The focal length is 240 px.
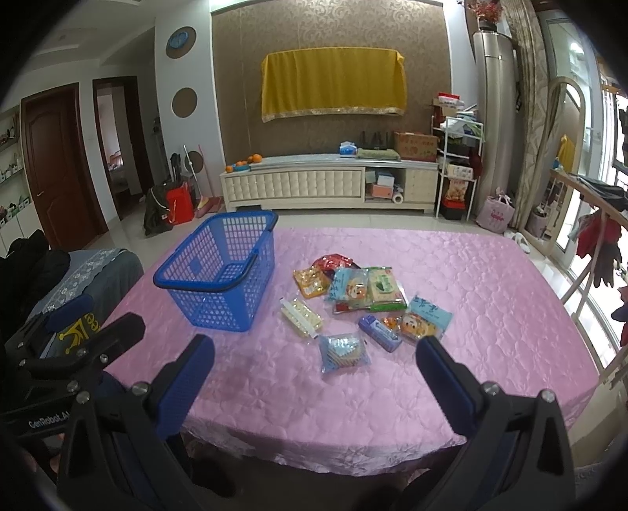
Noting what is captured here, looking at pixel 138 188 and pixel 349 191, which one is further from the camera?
pixel 138 188

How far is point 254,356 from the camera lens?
0.365 meters

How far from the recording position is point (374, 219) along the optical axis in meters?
1.720

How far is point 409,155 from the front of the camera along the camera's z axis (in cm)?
159.0

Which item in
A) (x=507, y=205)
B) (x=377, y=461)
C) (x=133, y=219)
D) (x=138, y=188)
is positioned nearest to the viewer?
(x=377, y=461)

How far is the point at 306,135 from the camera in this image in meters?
1.837

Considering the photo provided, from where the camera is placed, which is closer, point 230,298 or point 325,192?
point 230,298

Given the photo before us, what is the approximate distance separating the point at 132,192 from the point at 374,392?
4475mm

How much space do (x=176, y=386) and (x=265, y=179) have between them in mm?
1855

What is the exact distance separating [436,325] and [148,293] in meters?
0.640

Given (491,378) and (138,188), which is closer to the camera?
(491,378)

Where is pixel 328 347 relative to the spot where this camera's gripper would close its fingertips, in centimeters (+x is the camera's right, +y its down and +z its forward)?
(1.9, 8.5, 22.0)

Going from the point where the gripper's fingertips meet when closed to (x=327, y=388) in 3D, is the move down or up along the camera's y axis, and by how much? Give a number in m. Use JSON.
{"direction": "down", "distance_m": 0.136}

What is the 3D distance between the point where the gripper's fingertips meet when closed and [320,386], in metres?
0.232

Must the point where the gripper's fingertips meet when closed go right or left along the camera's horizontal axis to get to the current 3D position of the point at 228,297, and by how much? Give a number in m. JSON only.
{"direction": "left", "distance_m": 0.131}

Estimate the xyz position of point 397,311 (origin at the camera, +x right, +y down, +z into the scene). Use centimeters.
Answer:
(15.2, 8.1, 42.4)

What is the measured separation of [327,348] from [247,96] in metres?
2.148

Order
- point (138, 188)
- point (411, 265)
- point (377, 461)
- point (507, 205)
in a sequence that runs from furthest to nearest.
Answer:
point (138, 188), point (507, 205), point (411, 265), point (377, 461)

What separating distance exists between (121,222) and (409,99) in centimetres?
345.1

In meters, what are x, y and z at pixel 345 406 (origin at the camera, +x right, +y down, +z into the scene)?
(0.042, 0.190, 0.289)

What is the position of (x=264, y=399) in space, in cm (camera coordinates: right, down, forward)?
(-7.3, 18.9, 30.2)

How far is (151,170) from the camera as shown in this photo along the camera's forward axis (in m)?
2.806

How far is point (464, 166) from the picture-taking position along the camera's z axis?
1.452 metres

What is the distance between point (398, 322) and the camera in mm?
388

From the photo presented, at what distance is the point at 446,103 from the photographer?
1.388 m

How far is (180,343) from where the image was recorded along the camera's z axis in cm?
38.2

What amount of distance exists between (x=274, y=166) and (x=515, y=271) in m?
1.659
